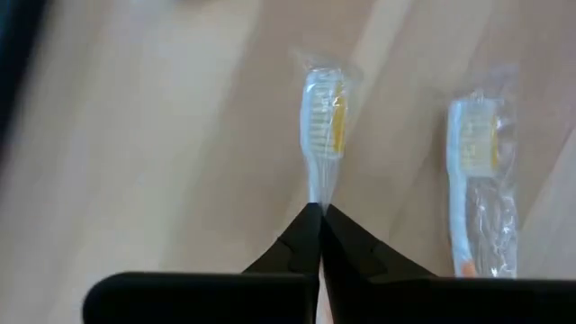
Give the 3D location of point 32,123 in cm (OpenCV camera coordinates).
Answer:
(-13.3, -2.1, 14.8)

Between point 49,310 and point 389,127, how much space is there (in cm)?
19.6

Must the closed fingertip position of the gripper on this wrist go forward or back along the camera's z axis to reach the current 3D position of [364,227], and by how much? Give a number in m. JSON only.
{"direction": "forward", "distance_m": 0.020}

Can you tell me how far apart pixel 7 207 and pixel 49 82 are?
0.07m

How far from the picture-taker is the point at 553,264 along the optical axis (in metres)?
0.12

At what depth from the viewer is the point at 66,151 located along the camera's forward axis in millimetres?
147

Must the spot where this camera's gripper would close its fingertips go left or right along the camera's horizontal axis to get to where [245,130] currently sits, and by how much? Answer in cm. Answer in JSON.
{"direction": "left", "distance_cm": 3.1}

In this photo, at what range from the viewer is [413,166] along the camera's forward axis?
126mm

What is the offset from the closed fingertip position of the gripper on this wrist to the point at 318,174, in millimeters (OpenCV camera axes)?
(2, -15, 20)

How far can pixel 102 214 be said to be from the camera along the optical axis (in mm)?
146

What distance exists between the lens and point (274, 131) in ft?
0.43

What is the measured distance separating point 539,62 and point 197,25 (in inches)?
5.81

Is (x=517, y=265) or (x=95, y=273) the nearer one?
(x=517, y=265)

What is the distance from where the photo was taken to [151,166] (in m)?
0.14

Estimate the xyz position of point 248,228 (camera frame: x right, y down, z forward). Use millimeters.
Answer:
(-20, 30, 136)

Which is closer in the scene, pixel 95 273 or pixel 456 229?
pixel 456 229

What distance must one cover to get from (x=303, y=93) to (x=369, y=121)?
3.1 cm

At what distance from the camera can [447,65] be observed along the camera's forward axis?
12.2cm

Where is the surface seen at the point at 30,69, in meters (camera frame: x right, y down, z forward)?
(-0.132, -0.048, 0.146)

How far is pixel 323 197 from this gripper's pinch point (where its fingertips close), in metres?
0.02

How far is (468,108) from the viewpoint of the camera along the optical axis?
12.0 centimetres

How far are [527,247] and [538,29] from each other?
0.09 metres

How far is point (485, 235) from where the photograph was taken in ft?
0.40

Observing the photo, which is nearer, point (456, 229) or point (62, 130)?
point (456, 229)

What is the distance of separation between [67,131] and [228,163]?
0.283ft
